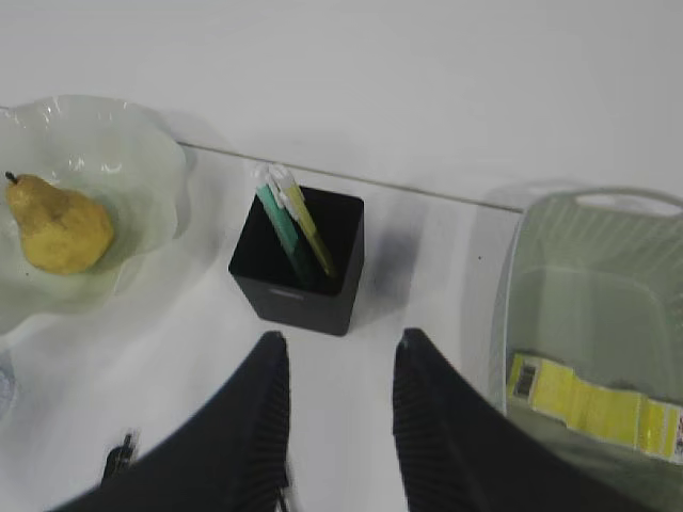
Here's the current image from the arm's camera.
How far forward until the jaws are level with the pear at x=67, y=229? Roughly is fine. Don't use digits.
twenty-eight centimetres
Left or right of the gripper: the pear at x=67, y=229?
left
